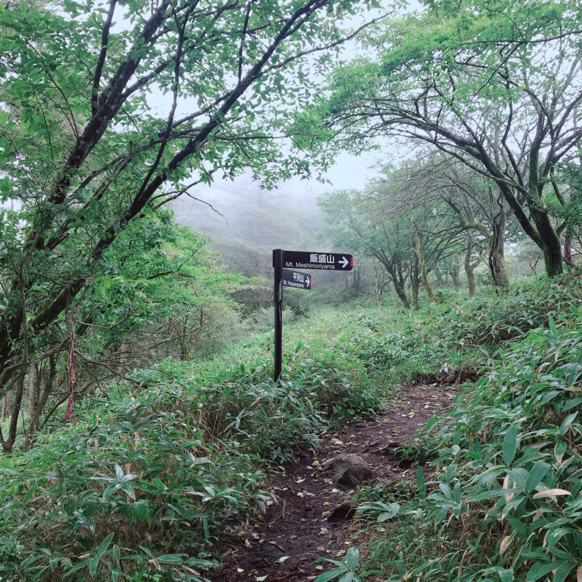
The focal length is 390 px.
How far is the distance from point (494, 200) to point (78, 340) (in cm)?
1205

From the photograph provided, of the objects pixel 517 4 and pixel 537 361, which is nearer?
pixel 537 361

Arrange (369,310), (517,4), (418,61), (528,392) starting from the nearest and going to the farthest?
1. (528,392)
2. (517,4)
3. (418,61)
4. (369,310)

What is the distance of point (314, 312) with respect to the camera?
22375 millimetres

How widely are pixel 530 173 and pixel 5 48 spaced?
8.98m

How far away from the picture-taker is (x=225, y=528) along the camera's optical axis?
8.20 ft

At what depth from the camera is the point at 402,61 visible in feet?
21.1

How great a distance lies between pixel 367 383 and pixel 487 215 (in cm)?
843

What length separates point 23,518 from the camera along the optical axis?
7.44ft

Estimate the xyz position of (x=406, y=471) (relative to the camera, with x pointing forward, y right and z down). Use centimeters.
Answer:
(298, 88, 137)

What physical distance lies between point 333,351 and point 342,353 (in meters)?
0.21

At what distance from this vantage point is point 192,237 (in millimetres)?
9297

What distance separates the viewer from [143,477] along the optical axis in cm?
251

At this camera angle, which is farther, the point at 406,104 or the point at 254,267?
the point at 254,267

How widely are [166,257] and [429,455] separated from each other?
737 cm

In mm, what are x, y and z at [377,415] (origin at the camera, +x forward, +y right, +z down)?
(4527, 1004, 1446)

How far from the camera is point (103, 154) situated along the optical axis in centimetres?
267

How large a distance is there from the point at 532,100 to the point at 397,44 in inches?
133

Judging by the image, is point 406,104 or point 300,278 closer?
point 300,278

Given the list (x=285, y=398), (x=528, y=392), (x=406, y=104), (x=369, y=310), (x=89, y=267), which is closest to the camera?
(x=528, y=392)

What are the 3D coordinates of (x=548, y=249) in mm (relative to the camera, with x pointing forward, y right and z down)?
(7965, 5243, -840)

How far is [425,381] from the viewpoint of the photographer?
5711mm

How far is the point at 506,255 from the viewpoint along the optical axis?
24.7 m
